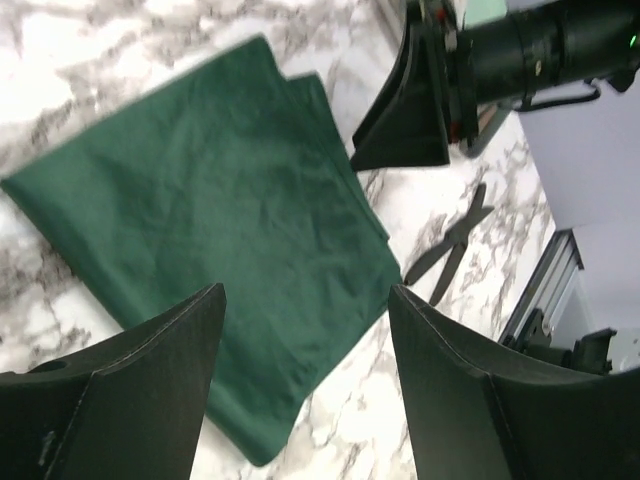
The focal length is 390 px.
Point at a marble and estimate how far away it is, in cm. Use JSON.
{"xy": [78, 59], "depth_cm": 24.2}
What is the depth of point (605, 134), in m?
0.618
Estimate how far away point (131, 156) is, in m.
0.257
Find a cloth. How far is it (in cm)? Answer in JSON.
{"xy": [218, 179], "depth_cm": 29.6}
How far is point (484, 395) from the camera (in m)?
0.063
